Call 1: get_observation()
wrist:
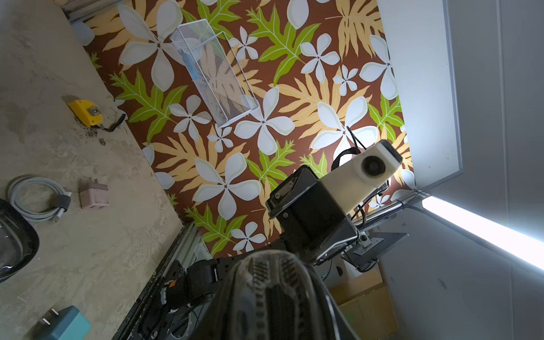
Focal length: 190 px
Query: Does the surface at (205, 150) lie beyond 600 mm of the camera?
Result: Yes.
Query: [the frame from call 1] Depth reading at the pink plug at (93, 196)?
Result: 383 mm.
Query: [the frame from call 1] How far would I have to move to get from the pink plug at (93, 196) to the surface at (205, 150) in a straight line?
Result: 372 mm.
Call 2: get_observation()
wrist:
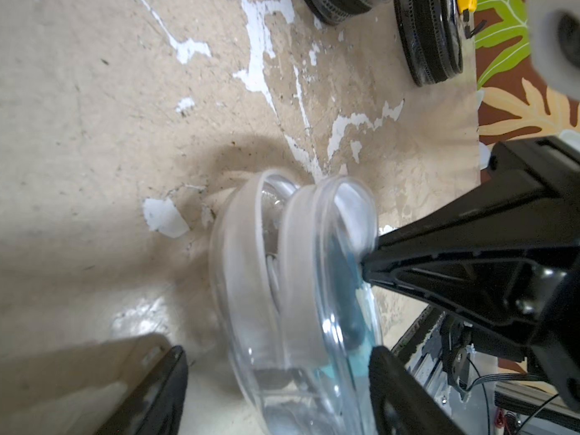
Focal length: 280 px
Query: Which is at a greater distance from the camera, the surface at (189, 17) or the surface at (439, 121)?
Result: The surface at (439, 121).
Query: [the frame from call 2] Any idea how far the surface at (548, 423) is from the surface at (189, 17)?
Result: 917 mm.
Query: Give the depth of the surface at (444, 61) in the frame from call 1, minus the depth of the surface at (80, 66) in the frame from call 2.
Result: 673 mm.
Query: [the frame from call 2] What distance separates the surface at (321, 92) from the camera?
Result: 164 mm.
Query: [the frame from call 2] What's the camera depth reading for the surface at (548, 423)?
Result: 629 mm.
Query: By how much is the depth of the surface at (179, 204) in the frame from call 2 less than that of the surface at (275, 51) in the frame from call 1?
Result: 565 mm.
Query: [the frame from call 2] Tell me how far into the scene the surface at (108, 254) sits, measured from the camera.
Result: 82 mm.
